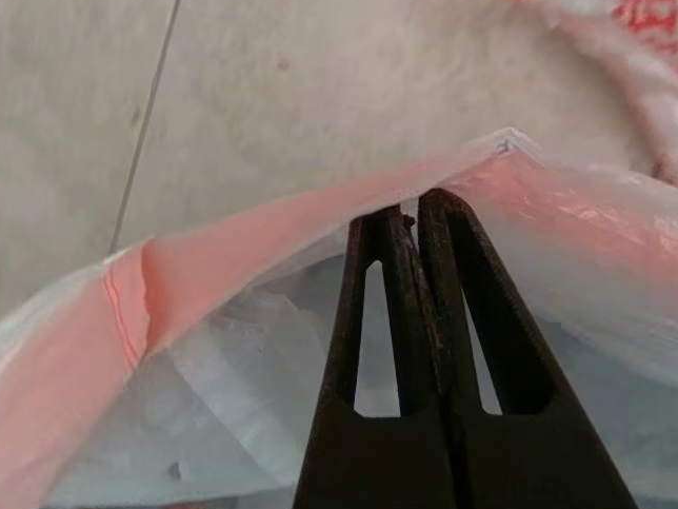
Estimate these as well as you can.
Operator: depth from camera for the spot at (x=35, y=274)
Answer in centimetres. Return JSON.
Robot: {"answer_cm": 45.9}
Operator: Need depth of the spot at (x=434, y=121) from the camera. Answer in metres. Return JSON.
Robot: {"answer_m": 0.403}
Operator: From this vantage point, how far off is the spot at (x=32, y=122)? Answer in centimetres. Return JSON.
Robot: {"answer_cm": 44.6}
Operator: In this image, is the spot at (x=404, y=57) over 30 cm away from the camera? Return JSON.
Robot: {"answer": true}
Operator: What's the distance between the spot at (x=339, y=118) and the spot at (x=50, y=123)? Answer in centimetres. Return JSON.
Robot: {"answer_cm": 19.1}
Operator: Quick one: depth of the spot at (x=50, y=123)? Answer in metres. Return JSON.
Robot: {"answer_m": 0.445}
